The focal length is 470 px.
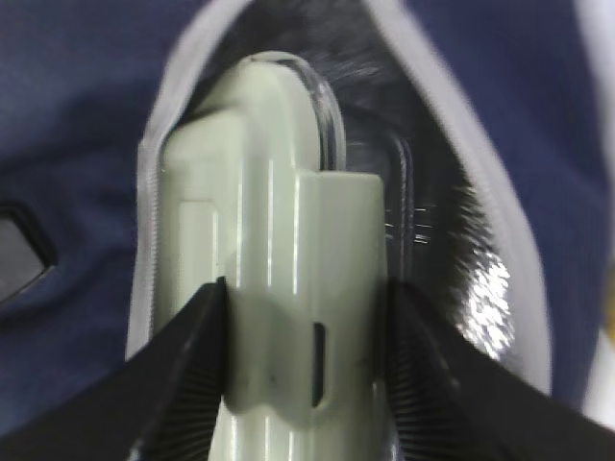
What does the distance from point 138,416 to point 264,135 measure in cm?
6.1

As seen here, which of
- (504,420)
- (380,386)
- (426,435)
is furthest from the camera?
(380,386)

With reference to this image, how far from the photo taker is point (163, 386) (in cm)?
7.4

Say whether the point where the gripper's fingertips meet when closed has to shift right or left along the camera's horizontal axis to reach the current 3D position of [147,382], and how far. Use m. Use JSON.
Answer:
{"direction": "left", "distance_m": 0.024}

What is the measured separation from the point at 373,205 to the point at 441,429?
0.152ft

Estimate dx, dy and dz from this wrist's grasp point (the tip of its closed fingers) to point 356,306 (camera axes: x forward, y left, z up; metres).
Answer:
(-0.020, -0.011, 0.005)

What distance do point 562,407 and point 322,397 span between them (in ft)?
0.151

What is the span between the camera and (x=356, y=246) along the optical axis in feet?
0.331

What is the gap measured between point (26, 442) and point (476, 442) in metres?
0.056

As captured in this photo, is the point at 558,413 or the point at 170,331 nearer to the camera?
the point at 558,413

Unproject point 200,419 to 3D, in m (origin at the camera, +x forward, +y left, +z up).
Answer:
(0.089, 0.020, -0.039)

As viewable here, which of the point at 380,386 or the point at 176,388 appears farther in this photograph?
the point at 380,386

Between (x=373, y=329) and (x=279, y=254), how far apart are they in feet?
0.092

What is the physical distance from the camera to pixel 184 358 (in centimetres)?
8.2

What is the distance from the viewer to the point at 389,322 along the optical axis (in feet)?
0.357

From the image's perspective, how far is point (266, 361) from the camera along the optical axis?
0.335 feet

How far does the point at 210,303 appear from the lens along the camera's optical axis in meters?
0.102

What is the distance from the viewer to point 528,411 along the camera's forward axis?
0.066 meters

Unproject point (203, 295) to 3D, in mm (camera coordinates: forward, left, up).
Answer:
(106, 24, -19)

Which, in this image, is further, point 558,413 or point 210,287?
point 210,287

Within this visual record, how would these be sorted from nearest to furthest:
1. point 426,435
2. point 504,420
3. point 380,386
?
point 504,420
point 426,435
point 380,386

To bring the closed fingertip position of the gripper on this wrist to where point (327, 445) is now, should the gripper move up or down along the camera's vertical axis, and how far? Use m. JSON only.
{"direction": "down", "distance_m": 0.023}

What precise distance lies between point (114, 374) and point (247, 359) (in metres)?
0.033

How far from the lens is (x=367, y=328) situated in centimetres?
10.3

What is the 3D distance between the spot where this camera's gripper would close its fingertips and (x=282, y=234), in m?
0.032

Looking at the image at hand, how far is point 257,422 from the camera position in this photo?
0.341ft

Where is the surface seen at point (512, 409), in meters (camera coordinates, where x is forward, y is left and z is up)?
(0.067, -0.029, -0.028)
